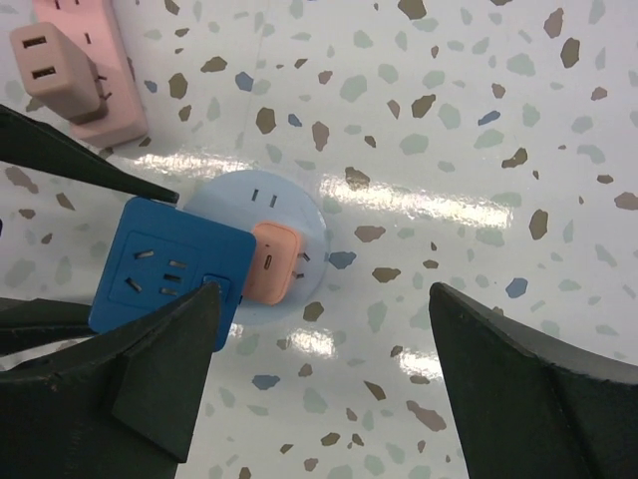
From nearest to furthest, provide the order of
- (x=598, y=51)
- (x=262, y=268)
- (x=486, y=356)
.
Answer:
(x=486, y=356)
(x=262, y=268)
(x=598, y=51)

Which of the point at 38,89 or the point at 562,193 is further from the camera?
the point at 562,193

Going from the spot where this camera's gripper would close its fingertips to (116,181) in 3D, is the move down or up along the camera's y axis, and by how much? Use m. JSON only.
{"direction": "up", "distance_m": 0.047}

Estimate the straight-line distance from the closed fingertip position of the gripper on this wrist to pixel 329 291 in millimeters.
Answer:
128

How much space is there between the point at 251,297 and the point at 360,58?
18.5 cm

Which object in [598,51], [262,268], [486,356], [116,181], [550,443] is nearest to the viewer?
[550,443]

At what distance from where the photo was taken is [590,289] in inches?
10.37

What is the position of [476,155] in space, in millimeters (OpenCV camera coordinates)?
(103, -62, 270)

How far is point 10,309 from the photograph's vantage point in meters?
0.167

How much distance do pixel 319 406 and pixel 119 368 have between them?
0.220 meters

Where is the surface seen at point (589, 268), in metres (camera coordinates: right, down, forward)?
(0.178, 0.016, 0.264)

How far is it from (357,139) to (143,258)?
169 mm

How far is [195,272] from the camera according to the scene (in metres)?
0.174

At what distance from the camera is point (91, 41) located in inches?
10.26

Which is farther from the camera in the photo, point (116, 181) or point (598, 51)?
point (598, 51)

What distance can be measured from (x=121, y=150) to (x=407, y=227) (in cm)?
21.7

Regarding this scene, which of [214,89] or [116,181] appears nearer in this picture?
[116,181]

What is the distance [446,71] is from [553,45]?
0.246ft

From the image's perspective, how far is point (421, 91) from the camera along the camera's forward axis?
0.273 m

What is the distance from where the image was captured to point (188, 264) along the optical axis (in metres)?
0.172

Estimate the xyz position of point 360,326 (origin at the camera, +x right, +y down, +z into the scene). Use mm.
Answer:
(23, 57, 274)

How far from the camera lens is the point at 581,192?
0.867 feet

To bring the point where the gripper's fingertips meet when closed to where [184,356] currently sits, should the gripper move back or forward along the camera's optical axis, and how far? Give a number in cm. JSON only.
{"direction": "back", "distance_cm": 3.6}

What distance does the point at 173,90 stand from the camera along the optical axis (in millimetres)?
286

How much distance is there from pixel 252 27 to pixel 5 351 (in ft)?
0.816

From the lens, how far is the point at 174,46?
286 millimetres

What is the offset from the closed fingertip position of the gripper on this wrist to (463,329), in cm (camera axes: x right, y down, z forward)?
(4.0, 0.6, -3.8)
